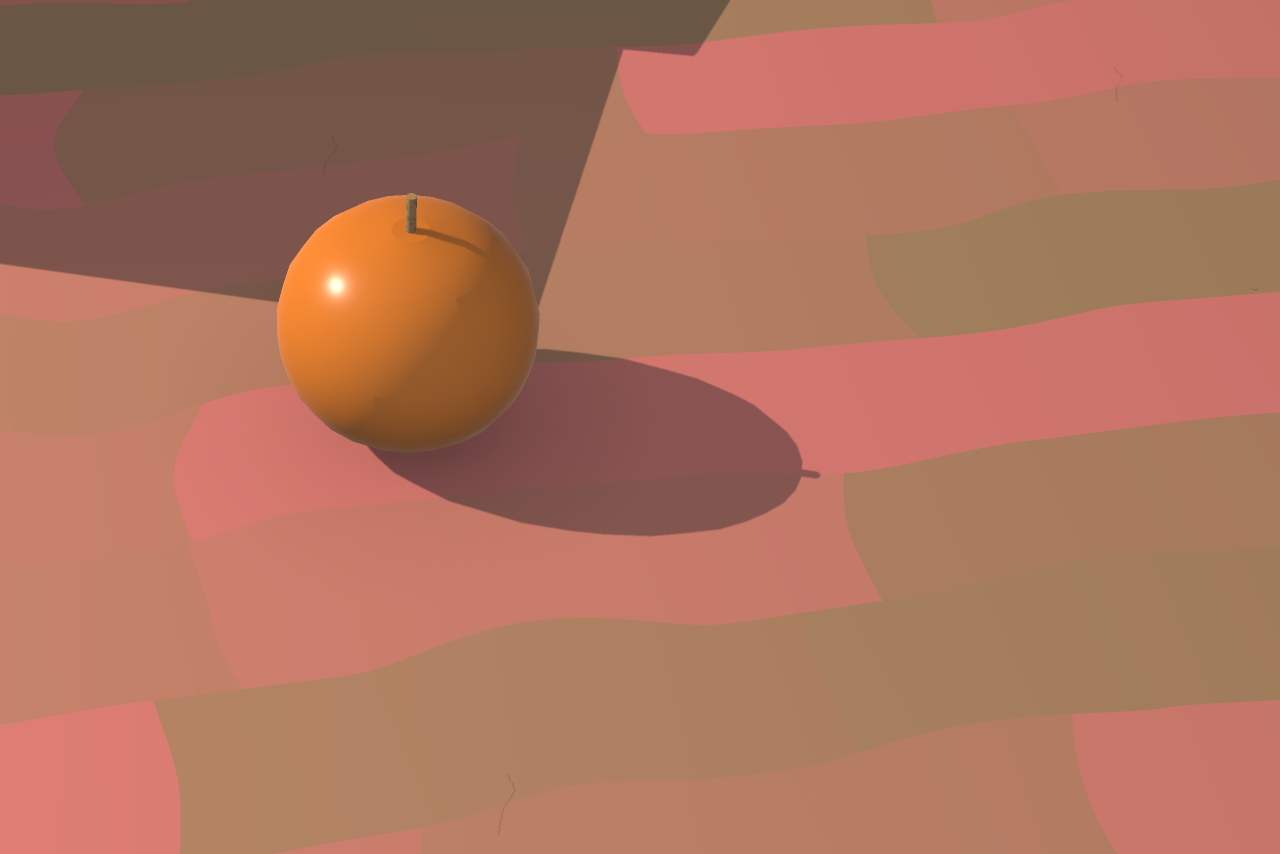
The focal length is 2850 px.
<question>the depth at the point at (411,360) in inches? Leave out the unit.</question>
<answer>26.2</answer>
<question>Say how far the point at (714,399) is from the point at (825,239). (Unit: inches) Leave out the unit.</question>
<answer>2.9</answer>
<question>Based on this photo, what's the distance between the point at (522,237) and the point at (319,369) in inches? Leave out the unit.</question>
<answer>4.4</answer>
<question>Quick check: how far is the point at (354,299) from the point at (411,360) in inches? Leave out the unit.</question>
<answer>0.8</answer>
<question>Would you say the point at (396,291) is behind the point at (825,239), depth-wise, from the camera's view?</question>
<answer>Nope</answer>
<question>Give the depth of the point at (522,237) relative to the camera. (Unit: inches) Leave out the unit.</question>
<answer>30.3</answer>
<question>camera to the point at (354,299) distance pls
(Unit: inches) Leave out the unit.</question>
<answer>26.3</answer>
